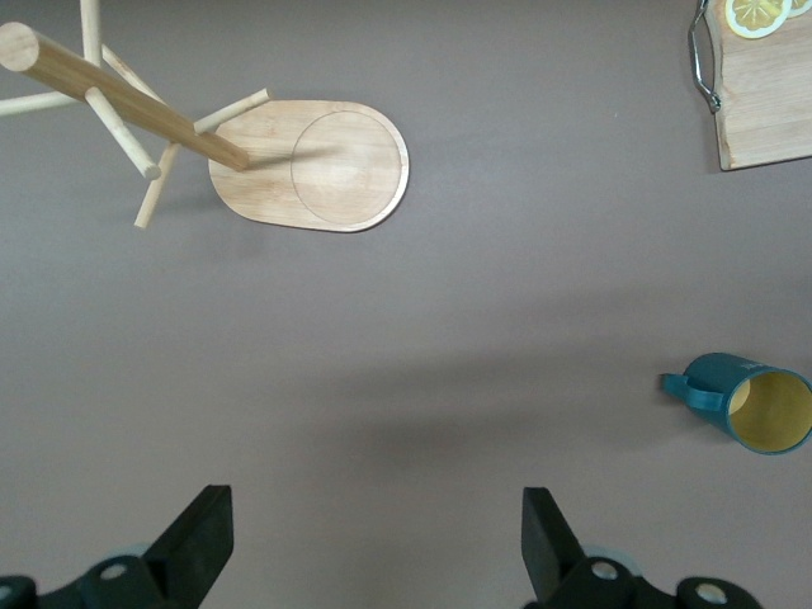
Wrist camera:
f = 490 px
Taken left-right from the claw, the handle at pixel (675,383) is located 28 centimeters to the right.
Looking down the gripper's axis, the fingertips are behind the handle at pixel (675,383) by 34 centimeters.
